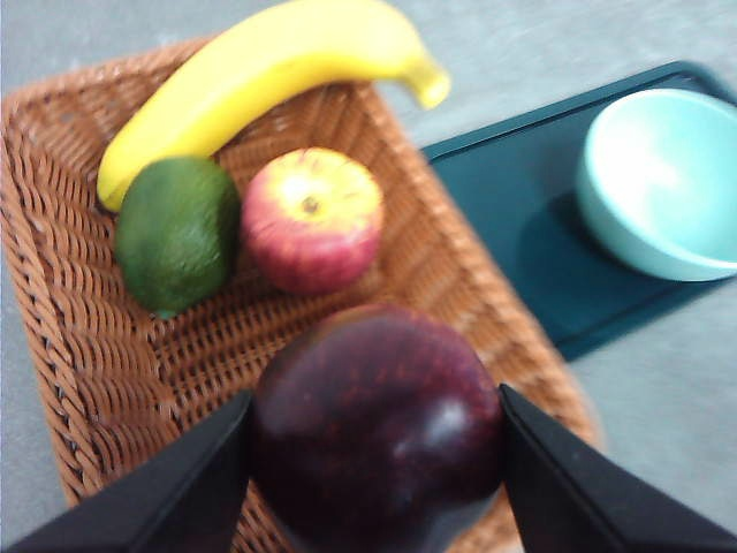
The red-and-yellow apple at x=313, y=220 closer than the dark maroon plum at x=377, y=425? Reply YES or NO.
NO
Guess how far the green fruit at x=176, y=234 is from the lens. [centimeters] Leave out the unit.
24
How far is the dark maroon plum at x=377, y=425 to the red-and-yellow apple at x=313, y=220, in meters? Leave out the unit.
0.15
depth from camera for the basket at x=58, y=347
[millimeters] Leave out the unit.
216
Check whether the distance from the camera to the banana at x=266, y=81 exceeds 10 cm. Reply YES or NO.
YES
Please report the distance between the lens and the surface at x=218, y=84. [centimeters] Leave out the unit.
27
